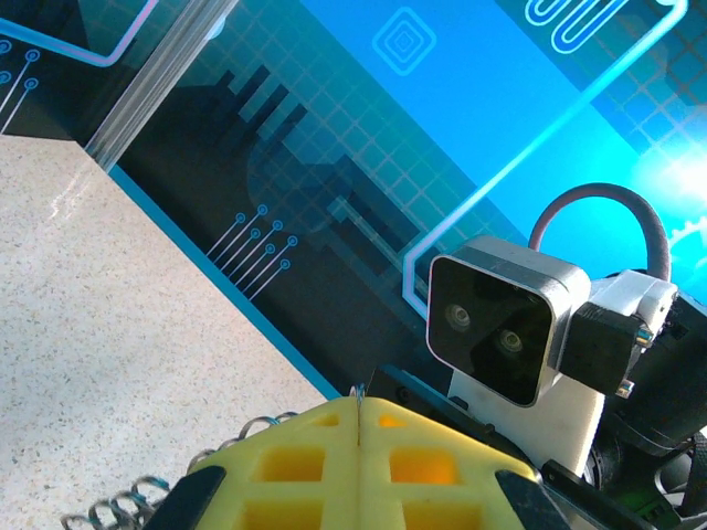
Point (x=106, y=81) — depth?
64.8 cm

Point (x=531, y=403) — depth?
13.1 cm

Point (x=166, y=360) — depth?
51.1 cm

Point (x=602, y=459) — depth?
19.5 cm

